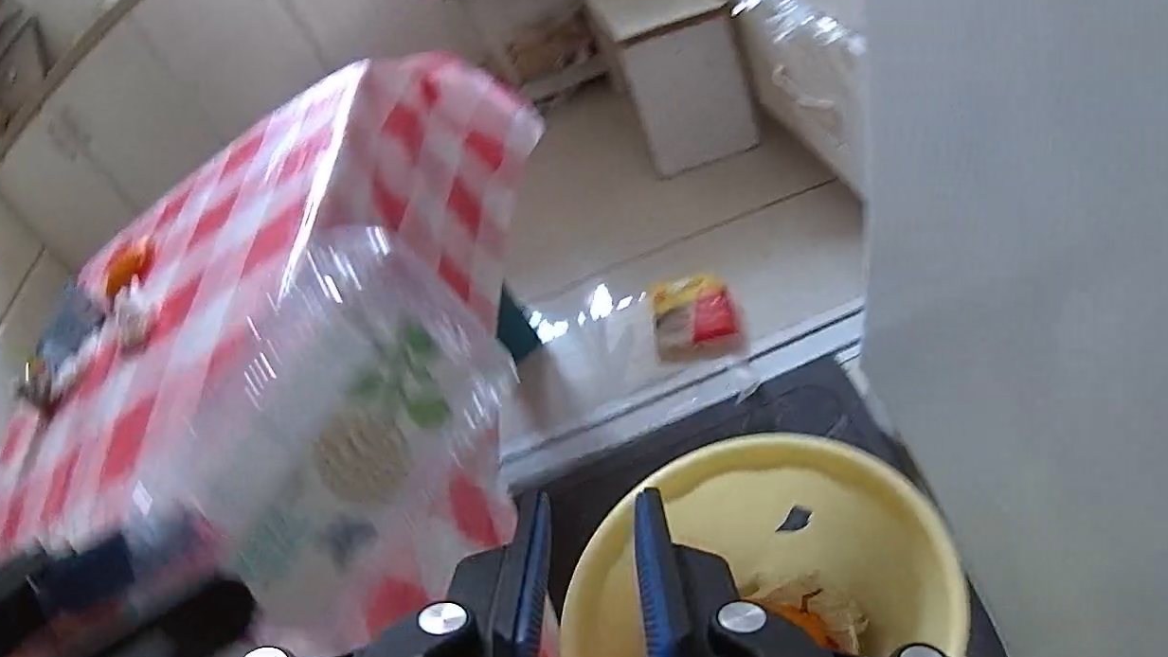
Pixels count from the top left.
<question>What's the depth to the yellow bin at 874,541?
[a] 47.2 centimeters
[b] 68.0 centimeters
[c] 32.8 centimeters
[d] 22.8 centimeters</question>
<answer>[c] 32.8 centimeters</answer>
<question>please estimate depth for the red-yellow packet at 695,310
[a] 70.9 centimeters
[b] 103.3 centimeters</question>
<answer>[a] 70.9 centimeters</answer>
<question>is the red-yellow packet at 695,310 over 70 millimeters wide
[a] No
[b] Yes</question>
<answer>[b] Yes</answer>
